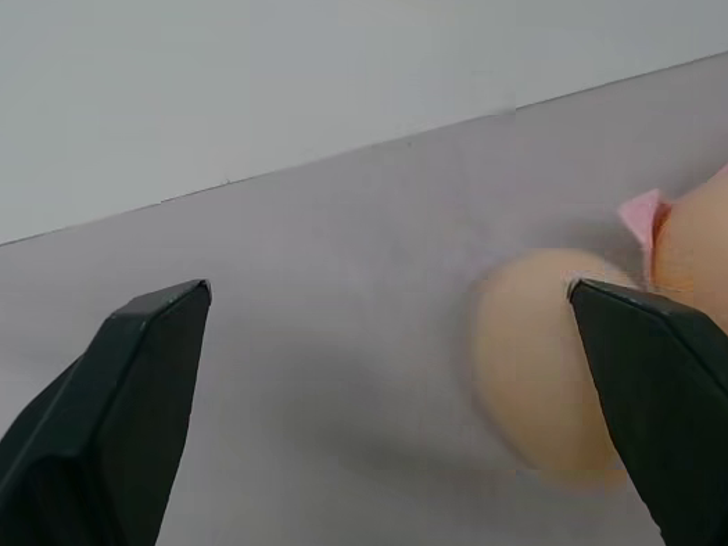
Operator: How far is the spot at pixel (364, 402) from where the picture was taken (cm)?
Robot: Roughly 12.8 cm from the viewpoint.
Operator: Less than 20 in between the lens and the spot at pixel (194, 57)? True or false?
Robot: True.
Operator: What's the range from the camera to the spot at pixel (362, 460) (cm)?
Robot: I'd estimate 12.1 cm.
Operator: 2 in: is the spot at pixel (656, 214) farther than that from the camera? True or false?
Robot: True.
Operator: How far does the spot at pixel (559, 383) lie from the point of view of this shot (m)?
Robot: Approximately 0.107 m.
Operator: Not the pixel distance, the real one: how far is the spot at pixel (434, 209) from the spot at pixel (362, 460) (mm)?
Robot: Looks like 72 mm.
